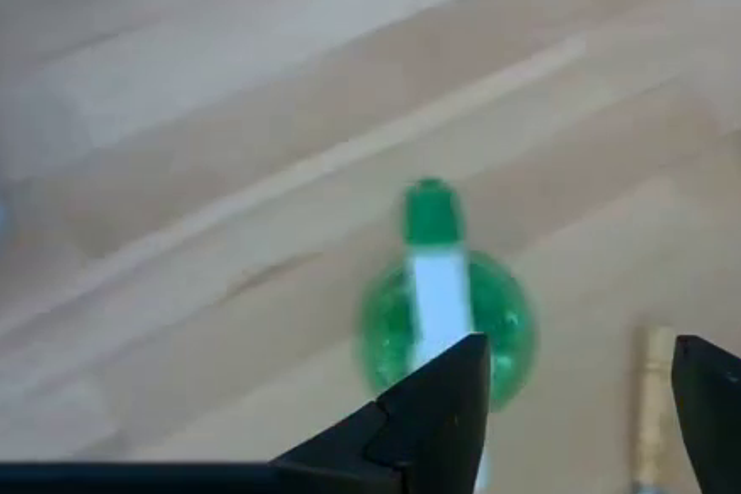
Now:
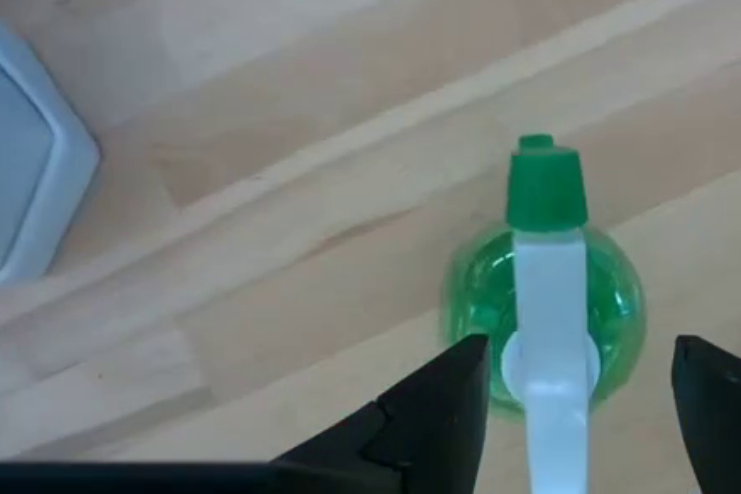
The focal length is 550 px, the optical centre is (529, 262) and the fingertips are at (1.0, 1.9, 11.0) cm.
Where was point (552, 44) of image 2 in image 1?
[440, 105]
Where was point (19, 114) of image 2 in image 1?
out of view
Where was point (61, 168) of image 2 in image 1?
out of view
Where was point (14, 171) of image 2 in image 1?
out of view
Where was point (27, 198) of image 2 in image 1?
out of view
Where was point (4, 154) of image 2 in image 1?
out of view
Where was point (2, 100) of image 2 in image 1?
out of view
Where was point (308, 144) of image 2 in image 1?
[217, 198]
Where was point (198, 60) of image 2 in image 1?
[107, 122]
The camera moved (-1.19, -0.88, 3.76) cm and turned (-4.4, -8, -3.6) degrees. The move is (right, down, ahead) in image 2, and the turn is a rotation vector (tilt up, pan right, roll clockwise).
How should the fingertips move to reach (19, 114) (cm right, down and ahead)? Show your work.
Same point in image 1: out of view, so can't triangulate
Estimated depth ≈ 20.2 cm
Right of the camera ≈ -19.0 cm
Down from the camera ≈ -5.5 cm
From the fingertips = (right, down, depth) − fingertips = (-19.0, -5.5, 20.2) − (1.0, 1.9, 11.0) = (-20.0, -7.4, 9.2) cm
Between the fingers? no
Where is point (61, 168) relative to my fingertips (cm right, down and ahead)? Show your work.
Same point in image 1: out of view, so can't triangulate
Estimated depth ≈ 21.5 cm
Right of the camera ≈ -18.6 cm
Down from the camera ≈ -3.7 cm
From the fingertips = (right, down, depth) − fingertips = (-18.6, -3.7, 21.5) − (1.0, 1.9, 11.0) = (-19.6, -5.6, 10.5) cm
Between the fingers? no
